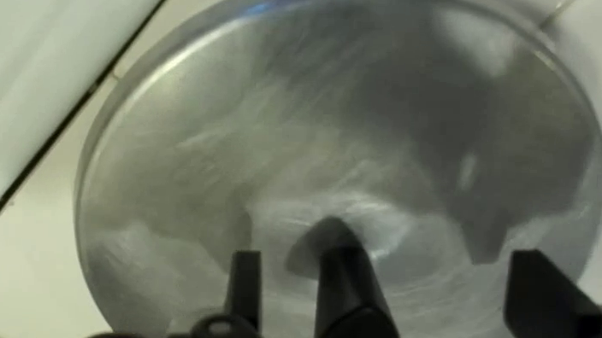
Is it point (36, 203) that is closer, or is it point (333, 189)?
point (333, 189)

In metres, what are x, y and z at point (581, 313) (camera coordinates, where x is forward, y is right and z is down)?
(0.130, 0.057, 0.030)

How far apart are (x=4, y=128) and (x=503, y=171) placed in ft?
0.470

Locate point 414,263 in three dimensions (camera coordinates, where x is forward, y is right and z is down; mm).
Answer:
(183, 33, 28)

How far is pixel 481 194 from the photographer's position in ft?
0.566

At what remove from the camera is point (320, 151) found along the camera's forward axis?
162 millimetres

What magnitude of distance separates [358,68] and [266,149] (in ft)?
0.101

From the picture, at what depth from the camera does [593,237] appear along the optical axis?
18.6 centimetres

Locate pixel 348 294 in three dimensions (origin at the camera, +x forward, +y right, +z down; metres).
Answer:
(0.156, 0.012, 0.031)

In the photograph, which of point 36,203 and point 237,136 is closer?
point 237,136

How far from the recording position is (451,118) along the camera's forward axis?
0.161m

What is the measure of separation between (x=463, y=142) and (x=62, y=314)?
15.2 cm

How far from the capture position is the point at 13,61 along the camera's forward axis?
0.174 meters

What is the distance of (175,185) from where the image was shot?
6.51 inches

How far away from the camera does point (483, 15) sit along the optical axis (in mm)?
150

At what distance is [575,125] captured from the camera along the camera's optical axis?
0.165 meters

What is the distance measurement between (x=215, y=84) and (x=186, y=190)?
31 mm

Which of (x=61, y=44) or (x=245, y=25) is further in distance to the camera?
(x=61, y=44)

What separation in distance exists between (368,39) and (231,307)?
0.069 metres

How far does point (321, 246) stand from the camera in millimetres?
177

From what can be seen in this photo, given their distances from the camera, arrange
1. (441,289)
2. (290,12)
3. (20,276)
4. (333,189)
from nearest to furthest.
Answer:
(290,12) → (333,189) → (441,289) → (20,276)

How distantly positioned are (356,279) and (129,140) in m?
0.068

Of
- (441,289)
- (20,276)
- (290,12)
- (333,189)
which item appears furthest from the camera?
(20,276)
